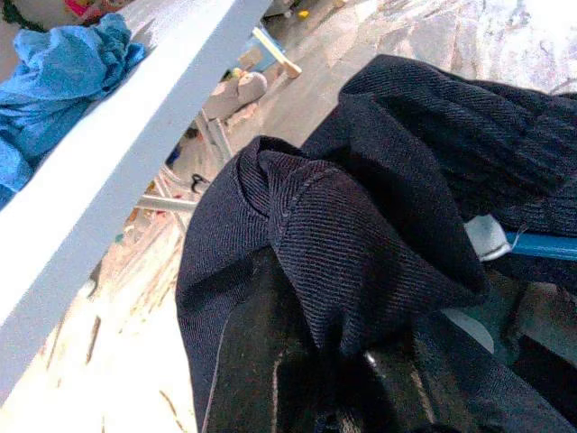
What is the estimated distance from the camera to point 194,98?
1.411ft

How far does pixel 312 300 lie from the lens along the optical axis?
0.061m

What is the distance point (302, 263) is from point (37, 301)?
35.9 cm

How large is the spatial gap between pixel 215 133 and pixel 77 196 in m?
0.465

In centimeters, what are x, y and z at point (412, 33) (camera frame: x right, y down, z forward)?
(48.5, -72.7, 146.1)

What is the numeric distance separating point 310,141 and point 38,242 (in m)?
0.373

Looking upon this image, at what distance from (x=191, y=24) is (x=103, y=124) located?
18.5cm

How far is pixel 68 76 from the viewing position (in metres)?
0.472

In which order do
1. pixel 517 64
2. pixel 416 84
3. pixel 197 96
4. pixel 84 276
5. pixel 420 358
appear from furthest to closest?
pixel 517 64, pixel 197 96, pixel 84 276, pixel 416 84, pixel 420 358

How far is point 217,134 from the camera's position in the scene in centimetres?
81.1

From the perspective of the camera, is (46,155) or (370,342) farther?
(46,155)

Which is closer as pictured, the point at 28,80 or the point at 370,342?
the point at 370,342

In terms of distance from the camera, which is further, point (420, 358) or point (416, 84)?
point (416, 84)

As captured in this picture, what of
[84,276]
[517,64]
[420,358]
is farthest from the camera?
[517,64]

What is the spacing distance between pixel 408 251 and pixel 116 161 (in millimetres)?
377

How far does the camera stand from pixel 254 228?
8.6 centimetres

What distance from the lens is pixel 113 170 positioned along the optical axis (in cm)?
36.9

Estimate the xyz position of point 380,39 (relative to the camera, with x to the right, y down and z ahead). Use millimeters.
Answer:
(379, -752, 1559)

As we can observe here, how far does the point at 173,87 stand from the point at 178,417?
3.389 feet

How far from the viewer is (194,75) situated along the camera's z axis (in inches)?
16.90

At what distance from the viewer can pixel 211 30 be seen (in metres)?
0.450

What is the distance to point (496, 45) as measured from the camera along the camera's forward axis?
3.920ft

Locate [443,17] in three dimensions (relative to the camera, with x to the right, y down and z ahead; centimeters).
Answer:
(58.9, -76.8, 141.4)
